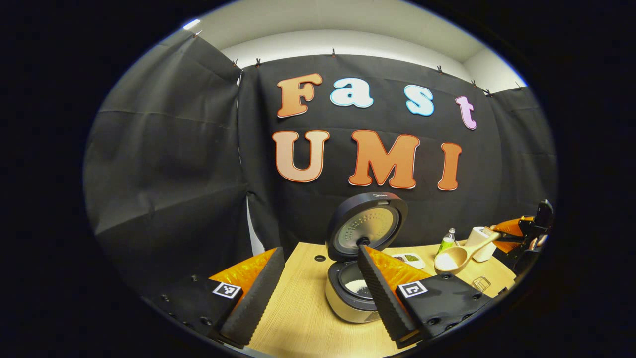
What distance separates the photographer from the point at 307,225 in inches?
36.69

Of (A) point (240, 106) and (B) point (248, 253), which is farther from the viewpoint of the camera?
(B) point (248, 253)

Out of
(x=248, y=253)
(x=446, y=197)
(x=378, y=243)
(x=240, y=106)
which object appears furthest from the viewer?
(x=248, y=253)

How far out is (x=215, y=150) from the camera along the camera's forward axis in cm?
68.6

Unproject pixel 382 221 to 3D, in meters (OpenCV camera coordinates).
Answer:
(0.179, 0.130, 0.410)

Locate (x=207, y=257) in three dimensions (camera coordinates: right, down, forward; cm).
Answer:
(-55.0, 42.8, 55.3)

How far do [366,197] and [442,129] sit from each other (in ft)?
2.490

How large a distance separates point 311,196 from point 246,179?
430 millimetres

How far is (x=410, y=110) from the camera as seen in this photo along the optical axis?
68.2cm

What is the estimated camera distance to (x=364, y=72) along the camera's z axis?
692mm

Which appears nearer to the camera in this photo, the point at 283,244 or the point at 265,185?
the point at 265,185

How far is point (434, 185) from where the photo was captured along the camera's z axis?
71.2 centimetres

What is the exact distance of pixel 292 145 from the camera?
0.840 metres

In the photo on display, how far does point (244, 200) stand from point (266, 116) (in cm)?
61.2

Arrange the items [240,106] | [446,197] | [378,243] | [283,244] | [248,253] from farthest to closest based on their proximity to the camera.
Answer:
1. [283,244]
2. [248,253]
3. [240,106]
4. [446,197]
5. [378,243]

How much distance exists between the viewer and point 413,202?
751 mm

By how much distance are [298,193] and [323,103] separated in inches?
23.20

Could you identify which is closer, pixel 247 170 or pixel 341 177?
pixel 341 177

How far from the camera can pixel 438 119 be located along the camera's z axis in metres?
0.651

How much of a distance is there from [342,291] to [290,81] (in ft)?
3.678

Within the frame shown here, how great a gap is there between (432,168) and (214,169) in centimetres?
114.5

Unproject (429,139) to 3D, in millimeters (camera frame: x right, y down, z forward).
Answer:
(602, -256, 684)

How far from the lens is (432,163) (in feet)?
2.294
